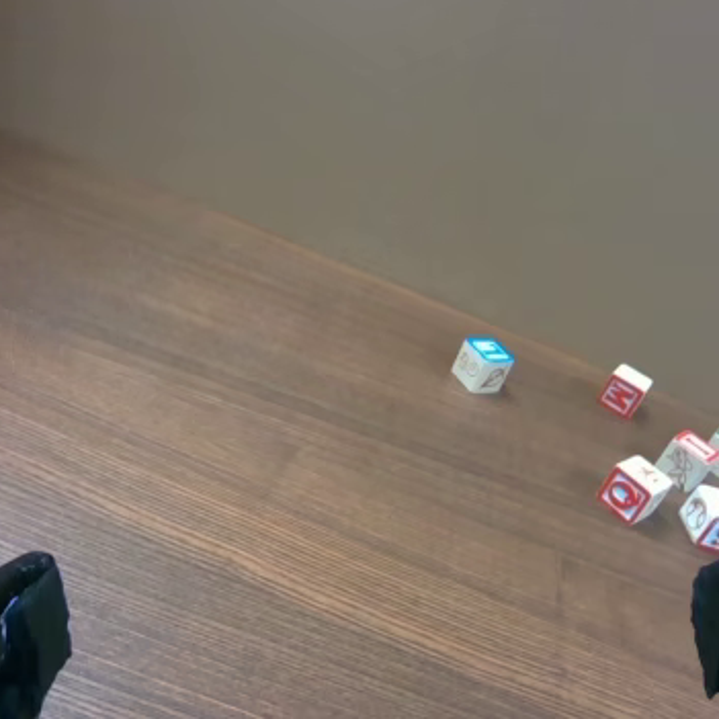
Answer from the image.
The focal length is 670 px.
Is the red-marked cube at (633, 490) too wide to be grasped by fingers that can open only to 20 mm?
yes
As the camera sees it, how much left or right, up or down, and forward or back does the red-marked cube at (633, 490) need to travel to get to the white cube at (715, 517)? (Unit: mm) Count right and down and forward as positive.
[52, 17, -2]
